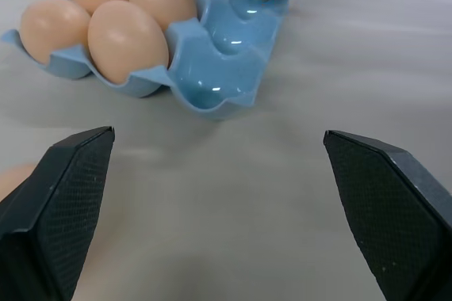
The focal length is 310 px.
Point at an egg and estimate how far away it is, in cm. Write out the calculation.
Location: (54, 23)
Edge pixels: (21, 40), (87, 13)
Size in pixels = sqrt((87 - 21)^2 + (40 - 13)^2) = 71 px
True size: about 3.9 cm
Depth = focal length * true size / size in pixels = 310 * 3.9 / 71 = 17.0 cm
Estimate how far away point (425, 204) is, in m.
0.061
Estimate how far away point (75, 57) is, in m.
0.161
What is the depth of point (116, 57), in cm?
16.0
